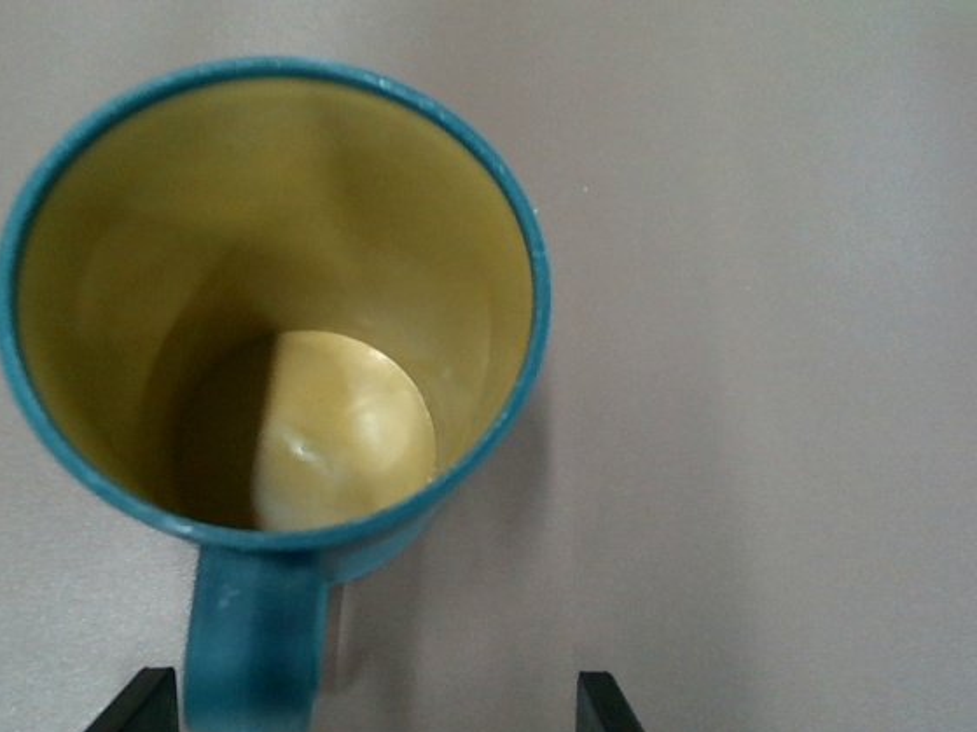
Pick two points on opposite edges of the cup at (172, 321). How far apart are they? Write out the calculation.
Actual size ≈ 7.5 cm
Edge pixels: (11, 213), (440, 500)
Size in the image = sqrt((440 - 11)^2 + (500 - 213)^2) = 516 px
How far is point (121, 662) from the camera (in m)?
0.163
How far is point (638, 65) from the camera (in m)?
0.252
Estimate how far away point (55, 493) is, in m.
0.174
